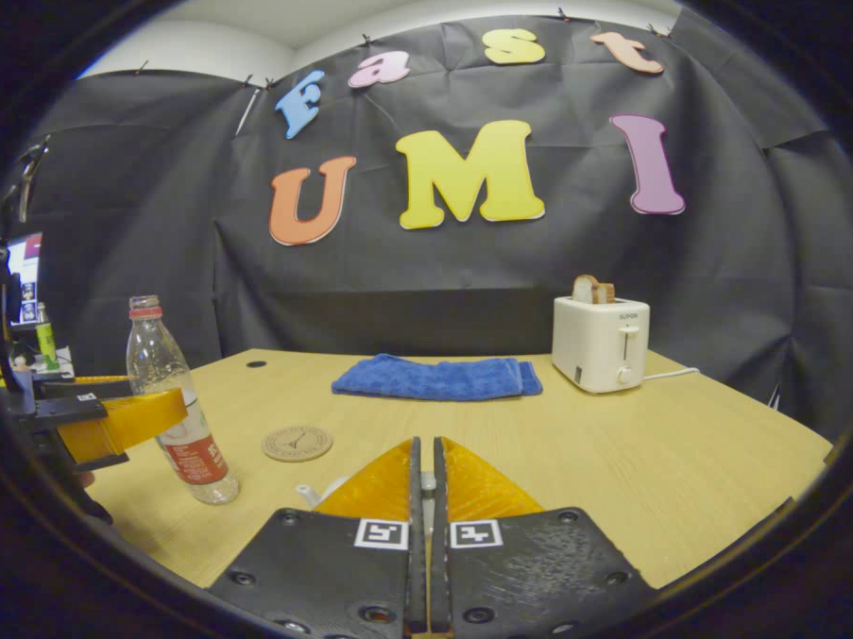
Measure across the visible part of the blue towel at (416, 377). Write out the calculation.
True size ~ 35.8 cm
Edges: (341, 375), (540, 381)
Size in the image = sqrt((540 - 341)**2 + (381 - 375)**2) = 199 px
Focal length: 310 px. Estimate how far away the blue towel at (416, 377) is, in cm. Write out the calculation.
Distance from the camera = focal length * true size / size in the image = 310 * 35.8 / 199 = 55.8 cm
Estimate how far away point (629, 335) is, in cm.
39.3
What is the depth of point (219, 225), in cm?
85.7
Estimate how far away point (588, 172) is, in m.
0.555
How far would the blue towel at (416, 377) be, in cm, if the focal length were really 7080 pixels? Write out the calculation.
Distance from the camera = focal length * true size / size in the image = 7080 * 35.8 / 199 = 1273.7 cm
